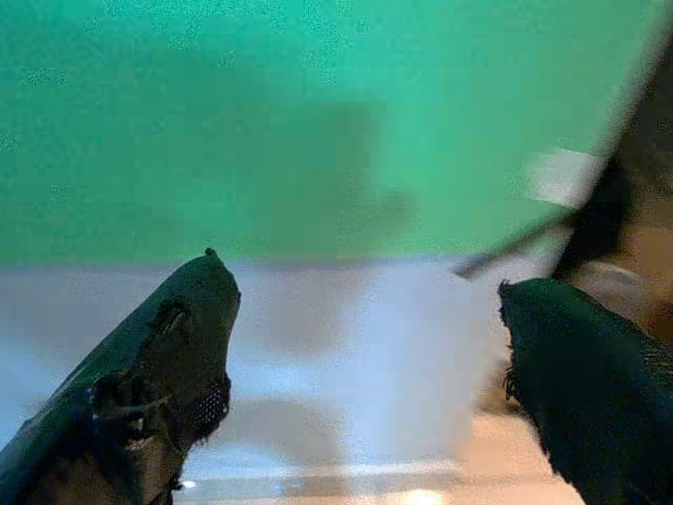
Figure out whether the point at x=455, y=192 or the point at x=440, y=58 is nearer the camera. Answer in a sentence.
Depth-wise, of the point at x=440, y=58 and the point at x=455, y=192, the nearer is the point at x=440, y=58.
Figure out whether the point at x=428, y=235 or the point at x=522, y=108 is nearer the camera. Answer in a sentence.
Depth-wise, of the point at x=522, y=108 and the point at x=428, y=235, the nearer is the point at x=522, y=108.
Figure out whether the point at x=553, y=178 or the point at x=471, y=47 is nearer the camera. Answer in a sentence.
Depth-wise, of the point at x=471, y=47 and the point at x=553, y=178, the nearer is the point at x=471, y=47.
